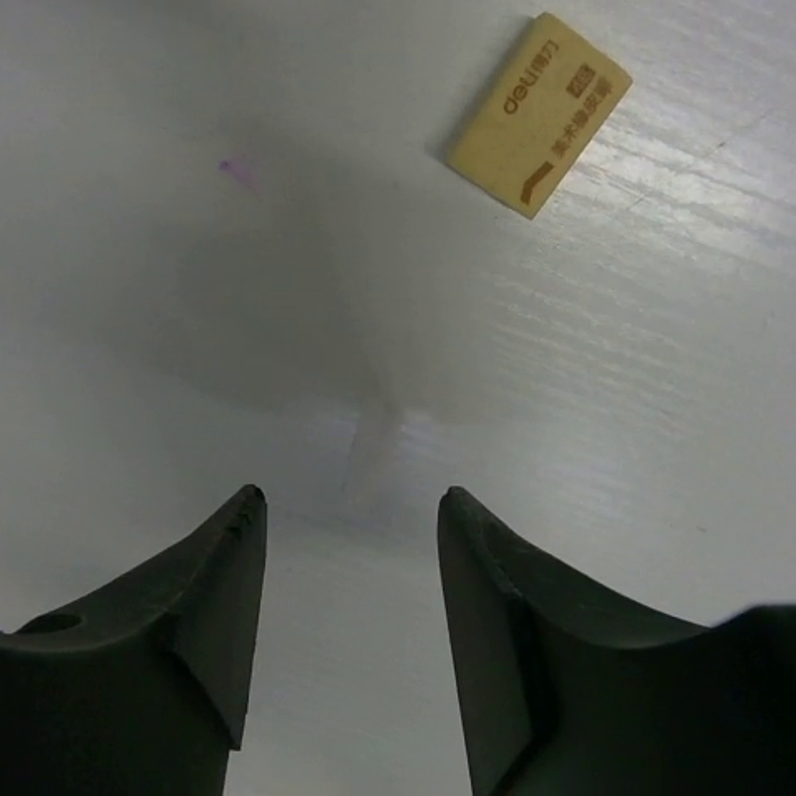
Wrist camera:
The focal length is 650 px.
[request] Grasp planning: width of the tan eraser @ (538, 113) in metres? Return JSON.
[reply] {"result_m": 0.022}
[request] Depth to the tan eraser @ (538, 113), please. (in metres) Return JSON.
[reply] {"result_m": 0.127}
